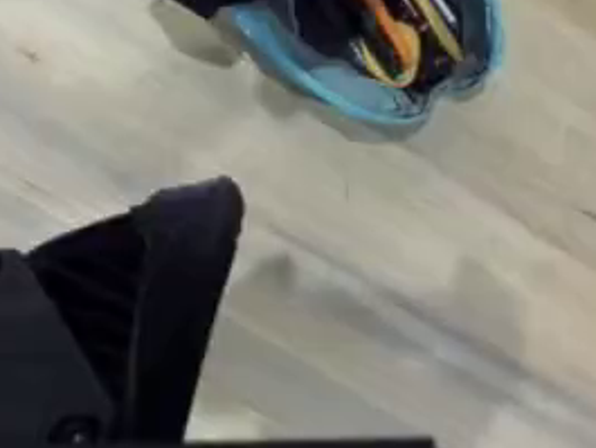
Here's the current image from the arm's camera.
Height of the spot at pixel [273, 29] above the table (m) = 0.039
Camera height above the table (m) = 0.516
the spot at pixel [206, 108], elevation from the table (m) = 0.000
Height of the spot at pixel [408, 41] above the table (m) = 0.030
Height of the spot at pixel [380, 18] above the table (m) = 0.037
